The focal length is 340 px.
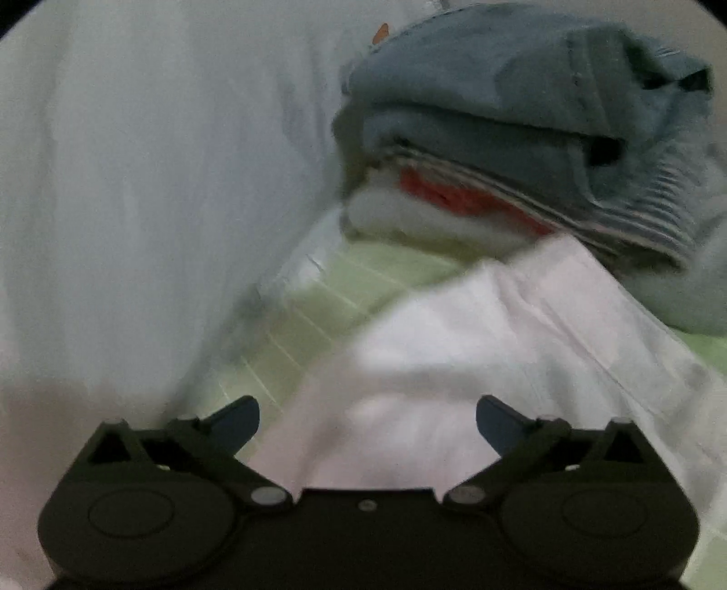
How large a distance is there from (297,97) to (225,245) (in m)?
0.158

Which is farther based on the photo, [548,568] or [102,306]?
[102,306]

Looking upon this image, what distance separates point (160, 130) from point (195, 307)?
0.167 meters

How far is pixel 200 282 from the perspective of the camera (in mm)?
285

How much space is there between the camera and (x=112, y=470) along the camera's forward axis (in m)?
0.052

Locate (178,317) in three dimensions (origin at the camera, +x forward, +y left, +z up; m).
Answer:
(0.284, 0.182, 0.000)

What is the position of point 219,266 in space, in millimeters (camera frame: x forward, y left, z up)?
(292, 141, 48)

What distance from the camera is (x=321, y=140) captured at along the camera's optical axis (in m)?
0.303

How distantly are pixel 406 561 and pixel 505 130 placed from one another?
0.195m

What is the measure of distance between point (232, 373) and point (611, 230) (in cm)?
37.2

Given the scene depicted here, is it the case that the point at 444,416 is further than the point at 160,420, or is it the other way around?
the point at 160,420

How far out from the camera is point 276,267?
0.335 metres

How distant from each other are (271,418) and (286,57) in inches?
13.52

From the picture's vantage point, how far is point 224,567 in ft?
0.119

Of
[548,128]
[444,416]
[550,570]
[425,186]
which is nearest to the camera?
[550,570]

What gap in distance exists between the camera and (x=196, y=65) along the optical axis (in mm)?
190

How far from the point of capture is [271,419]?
300mm

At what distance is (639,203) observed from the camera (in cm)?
13.0

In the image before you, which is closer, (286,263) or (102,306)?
(102,306)

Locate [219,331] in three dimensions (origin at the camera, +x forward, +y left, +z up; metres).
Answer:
(0.323, 0.155, -0.015)

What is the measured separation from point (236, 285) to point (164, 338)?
90mm

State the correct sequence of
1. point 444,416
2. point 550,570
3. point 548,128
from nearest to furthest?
point 550,570 < point 548,128 < point 444,416

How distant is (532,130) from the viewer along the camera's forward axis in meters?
0.143
